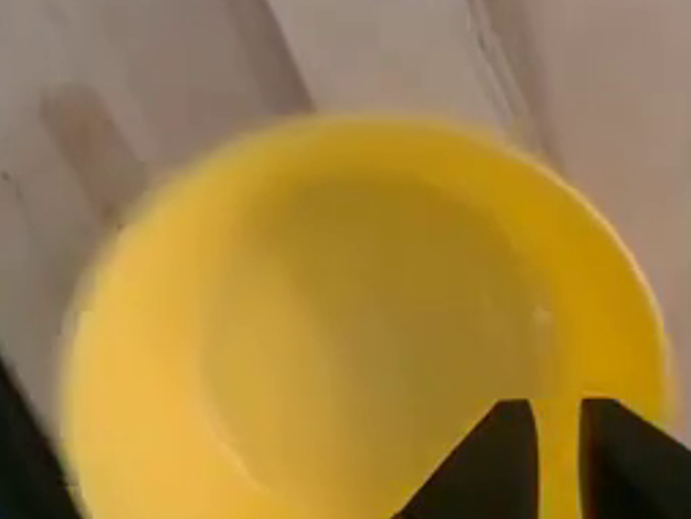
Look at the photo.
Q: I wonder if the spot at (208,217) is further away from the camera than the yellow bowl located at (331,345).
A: no
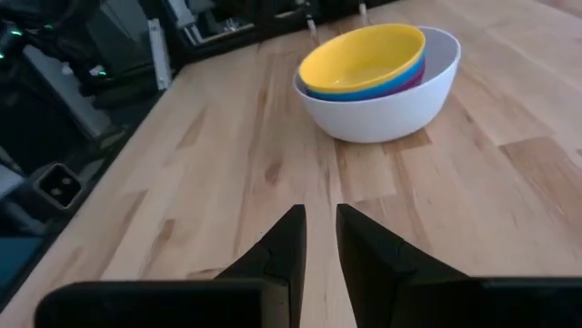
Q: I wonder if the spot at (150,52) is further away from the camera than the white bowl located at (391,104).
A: yes
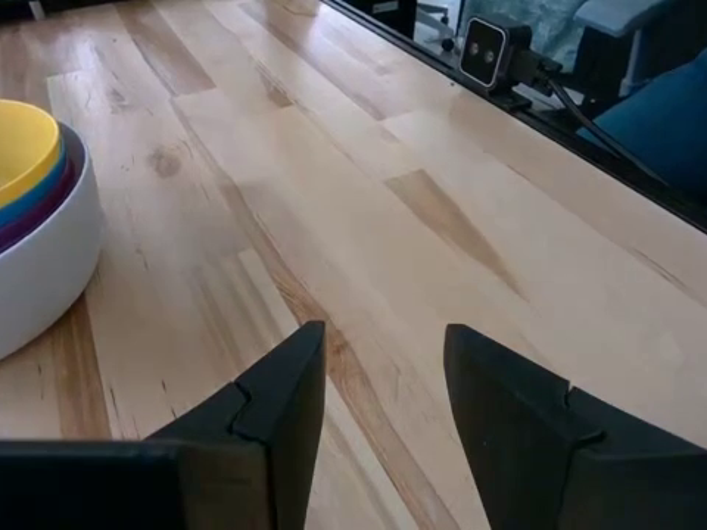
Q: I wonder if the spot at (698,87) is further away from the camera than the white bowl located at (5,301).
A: yes
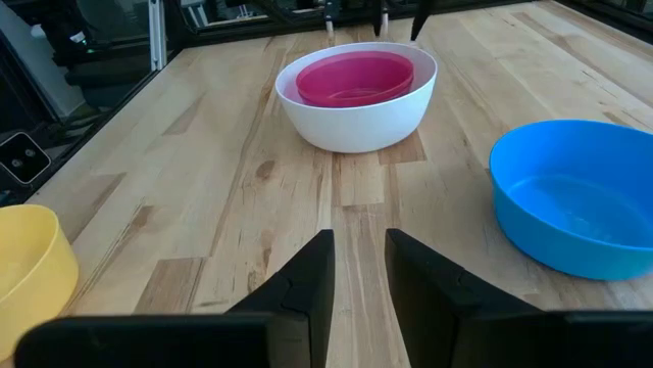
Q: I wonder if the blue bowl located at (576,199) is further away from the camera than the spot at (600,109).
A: no
